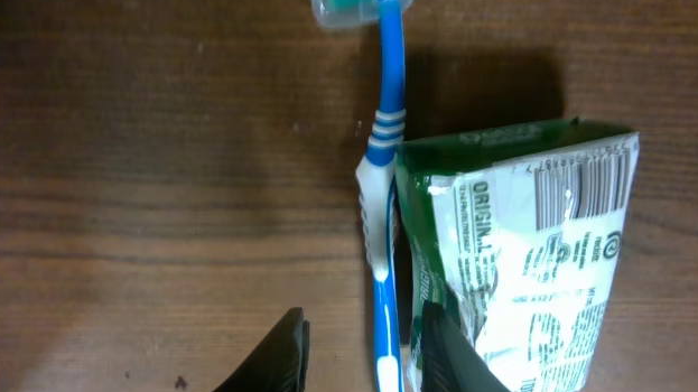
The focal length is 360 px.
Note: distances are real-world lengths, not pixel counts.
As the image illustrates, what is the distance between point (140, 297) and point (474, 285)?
0.109 m

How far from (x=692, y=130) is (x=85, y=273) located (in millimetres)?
199

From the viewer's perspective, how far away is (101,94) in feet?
0.328

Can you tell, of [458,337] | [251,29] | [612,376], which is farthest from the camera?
[612,376]

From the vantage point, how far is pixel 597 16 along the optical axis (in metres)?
0.098

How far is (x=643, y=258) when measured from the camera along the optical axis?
0.418 feet

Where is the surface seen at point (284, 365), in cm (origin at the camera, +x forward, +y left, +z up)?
(7.0, 1.3, -3.3)

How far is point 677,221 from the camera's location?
0.122m

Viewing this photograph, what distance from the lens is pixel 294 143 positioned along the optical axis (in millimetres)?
107

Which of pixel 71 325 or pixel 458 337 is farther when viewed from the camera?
pixel 71 325

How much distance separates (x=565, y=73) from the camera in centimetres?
10.3

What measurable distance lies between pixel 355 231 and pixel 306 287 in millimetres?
27

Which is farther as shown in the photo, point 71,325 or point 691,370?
point 691,370

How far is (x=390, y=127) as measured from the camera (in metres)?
0.096

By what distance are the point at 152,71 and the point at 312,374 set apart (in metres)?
0.118

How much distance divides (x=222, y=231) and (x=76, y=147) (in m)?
0.048

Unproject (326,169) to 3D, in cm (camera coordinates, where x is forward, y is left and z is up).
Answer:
(11.0, 0.7, 0.8)

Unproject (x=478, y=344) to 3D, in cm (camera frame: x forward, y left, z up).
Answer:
(9.8, -3.5, -4.0)

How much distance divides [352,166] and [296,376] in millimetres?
59

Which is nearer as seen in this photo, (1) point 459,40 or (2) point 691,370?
(1) point 459,40

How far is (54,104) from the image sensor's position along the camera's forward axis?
0.329 ft

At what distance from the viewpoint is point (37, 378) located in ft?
0.444

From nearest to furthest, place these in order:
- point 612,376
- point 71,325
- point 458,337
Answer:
point 458,337 < point 71,325 < point 612,376
